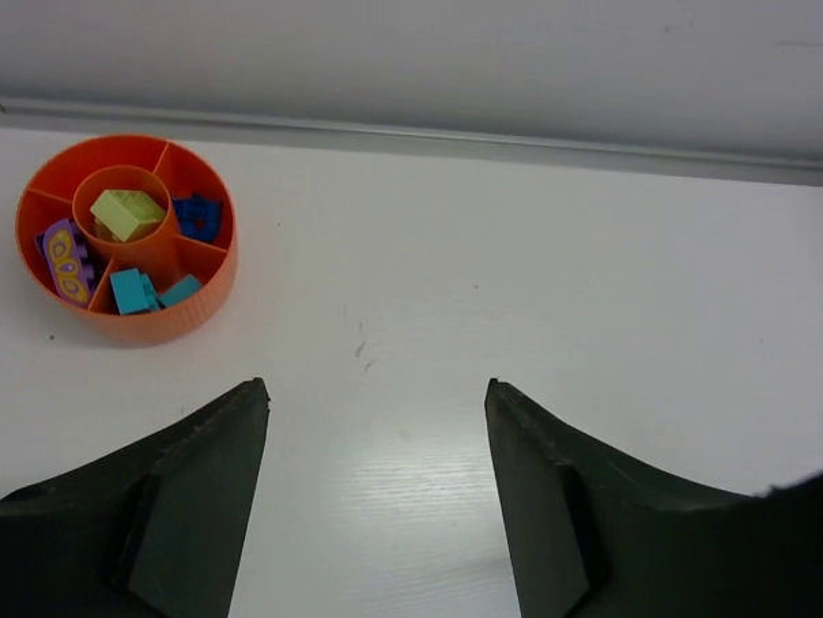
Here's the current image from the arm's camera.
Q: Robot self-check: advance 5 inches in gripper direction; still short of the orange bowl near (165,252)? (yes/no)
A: Yes.
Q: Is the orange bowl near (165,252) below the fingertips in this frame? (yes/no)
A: No.
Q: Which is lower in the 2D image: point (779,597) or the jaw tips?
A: Point (779,597).
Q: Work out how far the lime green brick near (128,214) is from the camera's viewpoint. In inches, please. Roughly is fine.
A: Approximately 14 inches.
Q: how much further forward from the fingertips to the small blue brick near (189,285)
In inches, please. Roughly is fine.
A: Approximately 8 inches.
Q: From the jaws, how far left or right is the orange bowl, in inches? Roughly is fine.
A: 6 inches left.
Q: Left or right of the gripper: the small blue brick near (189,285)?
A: Left.
